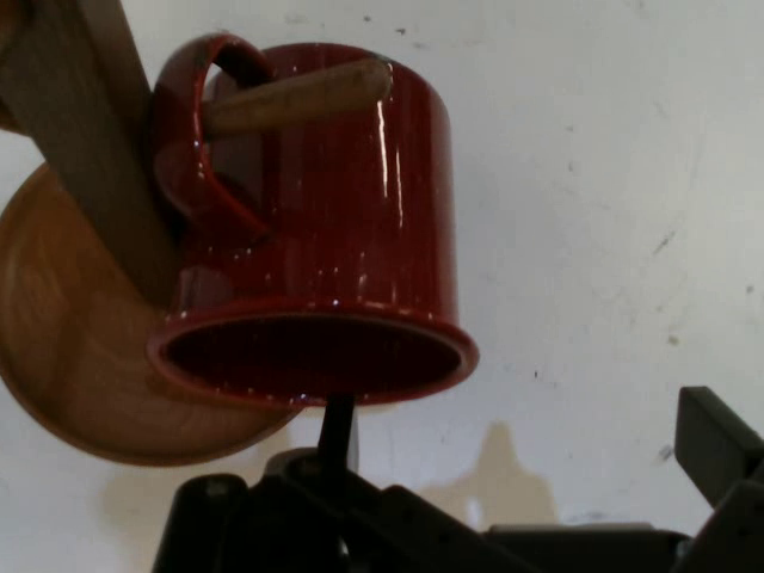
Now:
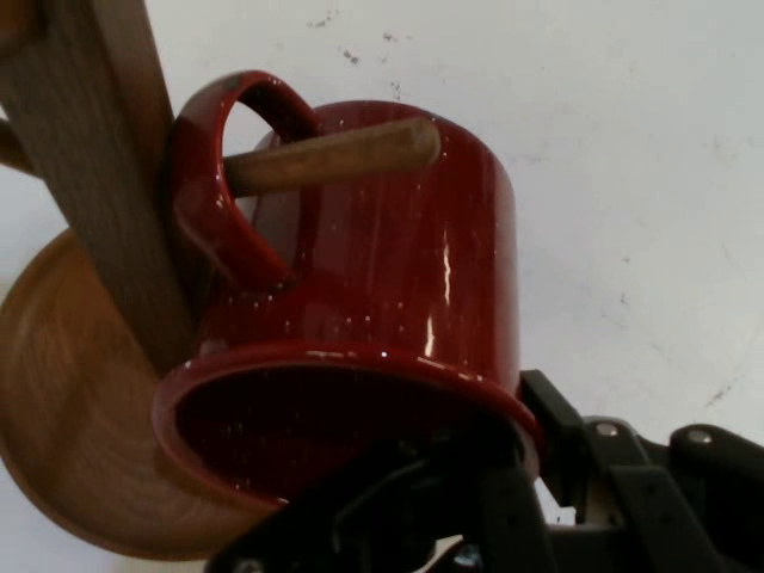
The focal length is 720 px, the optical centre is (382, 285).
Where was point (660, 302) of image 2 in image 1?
[605, 165]
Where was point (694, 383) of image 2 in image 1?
[642, 234]
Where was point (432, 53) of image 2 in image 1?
out of view
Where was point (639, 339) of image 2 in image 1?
[589, 202]
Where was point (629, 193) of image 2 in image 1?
[565, 64]
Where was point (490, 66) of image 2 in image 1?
out of view
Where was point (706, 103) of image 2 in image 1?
out of view
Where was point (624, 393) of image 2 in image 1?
[582, 253]
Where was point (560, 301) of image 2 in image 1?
[514, 178]
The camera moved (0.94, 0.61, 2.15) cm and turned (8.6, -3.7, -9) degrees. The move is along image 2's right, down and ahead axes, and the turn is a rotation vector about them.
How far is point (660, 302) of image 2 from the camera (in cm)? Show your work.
Same point in image 1: (605, 165)
Lens distortion: small
With the camera's turn undone = (605, 165) rotated by (-8.6, 3.7, 9) degrees = (662, 313)
Disparity in y = 313 - 302 = 11 px
Pixels from centre = 313 - 285 = 28 px
Depth = (focal length * move down - pixels from centre * move ahead) / disparity = (720 * 0.61 - 28 * 2.15) / 11 = (439.2 - 60.2) / 11 = 379 / 11 = 34.5 cm
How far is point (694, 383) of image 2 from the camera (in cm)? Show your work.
Same point in image 1: (642, 234)
Lens distortion: small
With the camera's turn undone = (642, 234) rotated by (-8.6, 3.7, 9) degrees = (694, 388)
Disparity in y = 388 - 383 = 5 px, too small to triangulate
Depth by eye: about 32.0 cm
